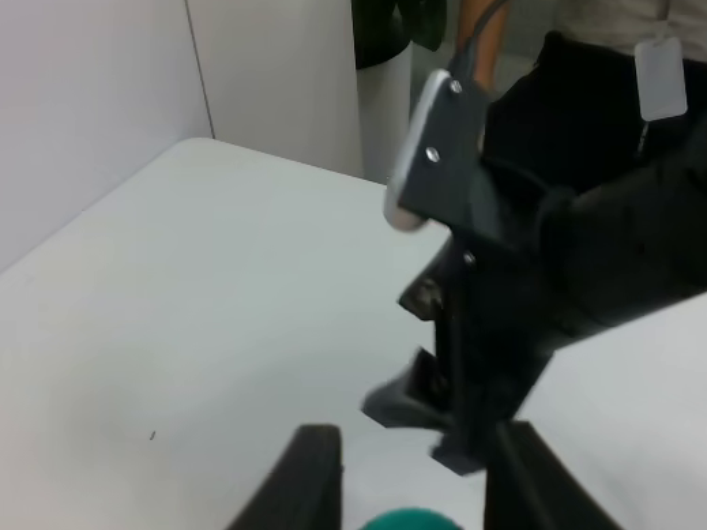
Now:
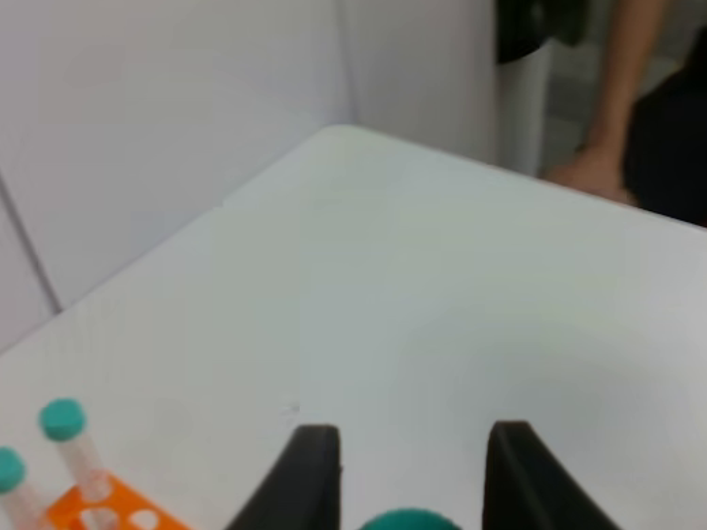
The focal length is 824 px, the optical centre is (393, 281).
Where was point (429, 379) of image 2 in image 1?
[292, 394]
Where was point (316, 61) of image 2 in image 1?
[166, 76]
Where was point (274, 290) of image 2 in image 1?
[130, 314]
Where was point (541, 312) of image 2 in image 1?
[401, 320]
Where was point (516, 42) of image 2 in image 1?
[377, 47]
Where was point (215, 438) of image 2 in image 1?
[71, 473]
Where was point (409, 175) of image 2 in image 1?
[268, 188]
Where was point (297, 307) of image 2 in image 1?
[155, 330]
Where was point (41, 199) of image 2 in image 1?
out of view
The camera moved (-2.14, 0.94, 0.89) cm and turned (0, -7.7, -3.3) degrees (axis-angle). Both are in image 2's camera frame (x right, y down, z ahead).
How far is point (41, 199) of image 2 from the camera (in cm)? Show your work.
Match in image 1: out of view, so can't triangulate
Depth ≈ 57.4 cm
